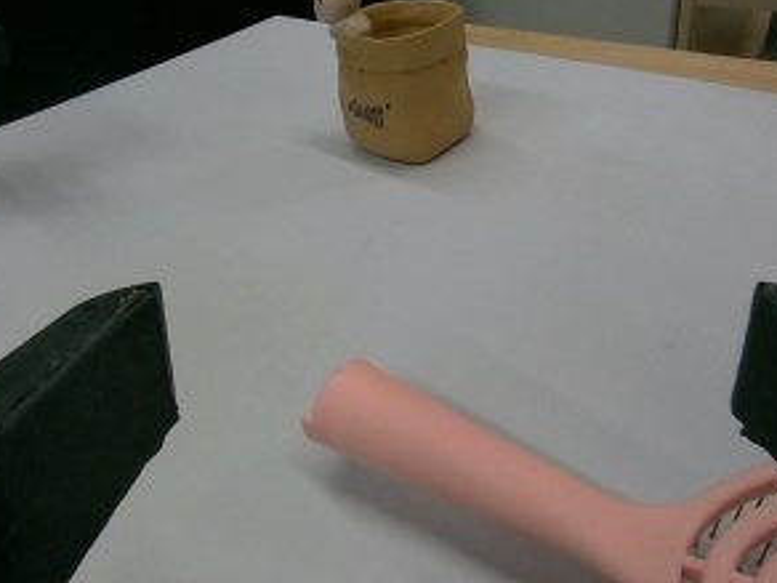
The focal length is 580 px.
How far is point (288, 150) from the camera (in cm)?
39.9
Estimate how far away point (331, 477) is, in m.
0.193
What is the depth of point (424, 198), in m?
0.320
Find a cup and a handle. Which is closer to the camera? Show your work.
Cup: at (405, 75), depth ≈ 31.5 cm
Handle: at (461, 456), depth ≈ 16.4 cm
Compare the depths: 16.4 < 31.5
Closer: handle
